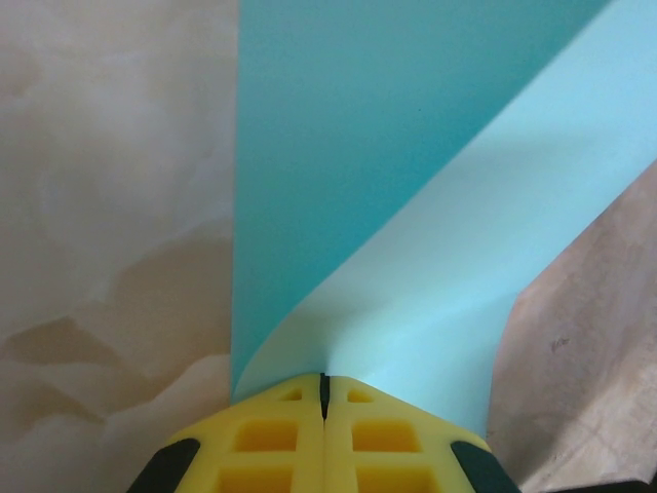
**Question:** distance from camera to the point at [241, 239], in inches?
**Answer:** 3.0 inches

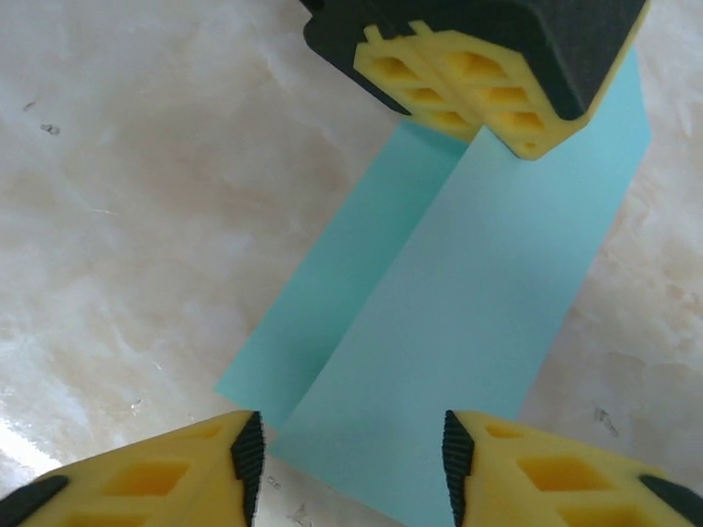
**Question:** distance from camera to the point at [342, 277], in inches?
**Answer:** 6.2 inches

